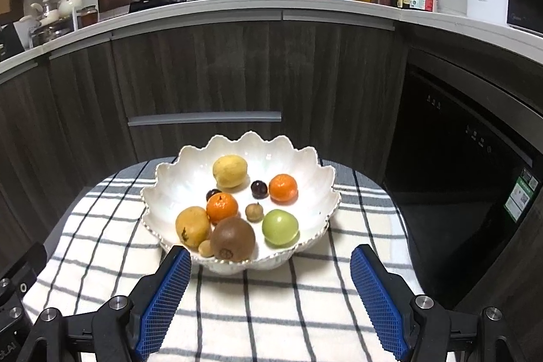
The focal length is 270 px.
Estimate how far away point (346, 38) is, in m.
0.718
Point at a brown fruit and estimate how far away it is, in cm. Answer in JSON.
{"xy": [234, 239], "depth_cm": 30.6}
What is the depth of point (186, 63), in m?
0.784
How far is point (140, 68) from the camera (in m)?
0.785
